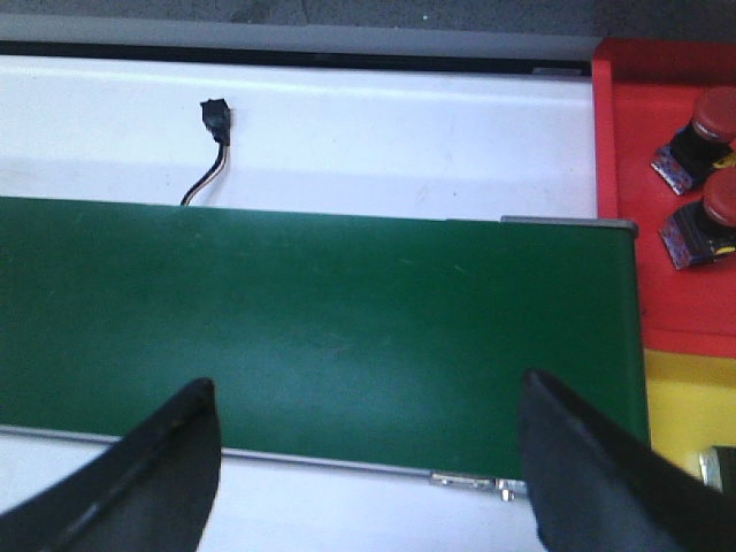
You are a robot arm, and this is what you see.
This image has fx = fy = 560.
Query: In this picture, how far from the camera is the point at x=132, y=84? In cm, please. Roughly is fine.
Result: approximately 50 centimetres
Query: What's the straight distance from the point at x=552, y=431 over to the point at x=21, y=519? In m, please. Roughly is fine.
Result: approximately 0.08 metres
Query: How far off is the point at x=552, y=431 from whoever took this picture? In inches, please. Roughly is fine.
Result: approximately 4 inches
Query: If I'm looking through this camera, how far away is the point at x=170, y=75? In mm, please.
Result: approximately 504 millimetres
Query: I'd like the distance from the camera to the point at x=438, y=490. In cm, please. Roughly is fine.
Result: approximately 35 centimetres
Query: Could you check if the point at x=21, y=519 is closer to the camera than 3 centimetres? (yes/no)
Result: no
